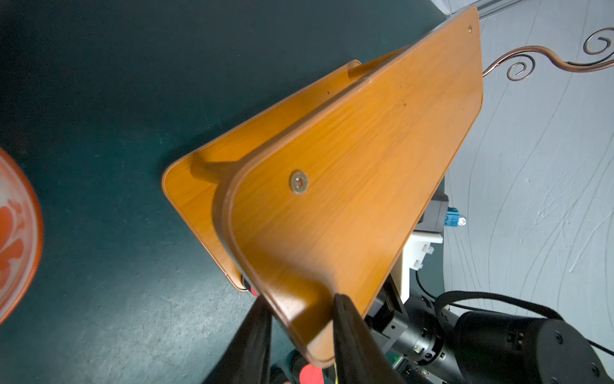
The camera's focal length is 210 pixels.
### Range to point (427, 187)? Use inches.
about 5.8in

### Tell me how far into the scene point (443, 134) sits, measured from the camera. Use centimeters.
about 15.7cm

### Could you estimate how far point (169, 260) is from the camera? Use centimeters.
about 17.9cm

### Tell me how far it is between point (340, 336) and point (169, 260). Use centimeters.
about 16.4cm

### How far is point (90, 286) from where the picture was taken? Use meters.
about 0.149m

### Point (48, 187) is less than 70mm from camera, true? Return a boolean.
false

